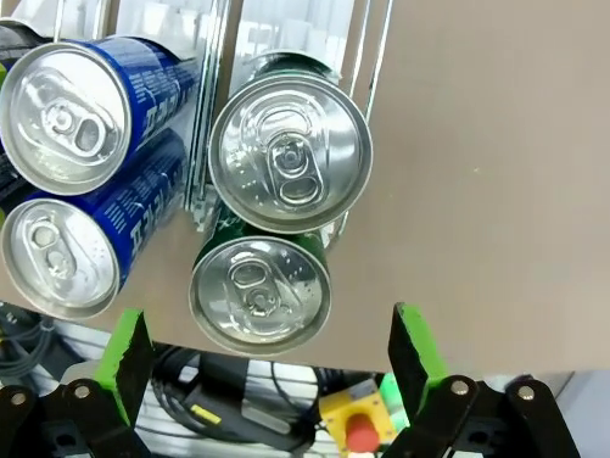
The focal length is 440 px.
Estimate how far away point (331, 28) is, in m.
0.25
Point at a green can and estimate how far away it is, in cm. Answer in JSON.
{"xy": [259, 294], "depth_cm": 15.2}
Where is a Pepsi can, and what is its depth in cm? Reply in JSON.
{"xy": [70, 250], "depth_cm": 14.8}
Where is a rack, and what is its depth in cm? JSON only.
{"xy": [224, 32], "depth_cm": 25.3}
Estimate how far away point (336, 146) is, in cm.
13.8
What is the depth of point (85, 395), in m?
0.09
